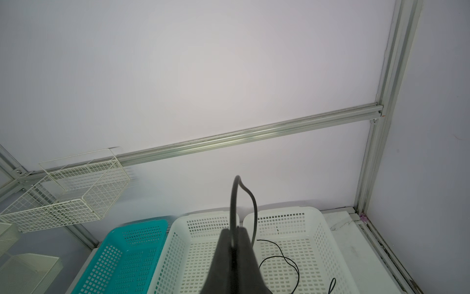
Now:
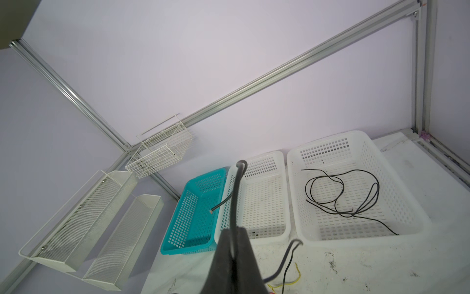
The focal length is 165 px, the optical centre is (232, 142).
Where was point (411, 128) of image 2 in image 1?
[353, 207]
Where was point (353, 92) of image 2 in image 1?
[315, 168]
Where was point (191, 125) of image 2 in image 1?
[131, 165]
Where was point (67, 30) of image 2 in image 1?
out of view
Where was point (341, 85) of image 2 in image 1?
[306, 160]
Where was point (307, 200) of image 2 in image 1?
hidden
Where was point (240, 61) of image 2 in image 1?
[209, 110]
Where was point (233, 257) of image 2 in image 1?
on the gripper
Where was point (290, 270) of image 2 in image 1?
out of view
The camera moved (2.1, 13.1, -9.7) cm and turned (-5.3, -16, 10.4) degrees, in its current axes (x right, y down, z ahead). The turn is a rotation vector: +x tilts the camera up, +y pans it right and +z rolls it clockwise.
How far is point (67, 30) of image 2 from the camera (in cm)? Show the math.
Match in image 1: out of view, so can't triangulate
Depth by eye ≈ 58.5 cm
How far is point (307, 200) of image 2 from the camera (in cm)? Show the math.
Match in image 1: hidden, so can't triangulate
Depth by eye ≈ 56.6 cm
